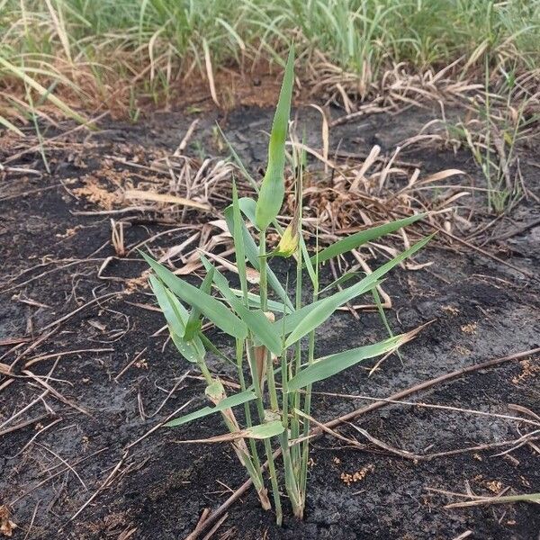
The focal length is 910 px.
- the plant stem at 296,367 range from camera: 39.5 inches
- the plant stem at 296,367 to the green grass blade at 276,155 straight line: 10.5 inches
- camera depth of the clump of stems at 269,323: 34.9 inches
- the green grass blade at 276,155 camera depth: 33.3 inches
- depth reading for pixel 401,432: 46.9 inches
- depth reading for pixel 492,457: 45.4 inches
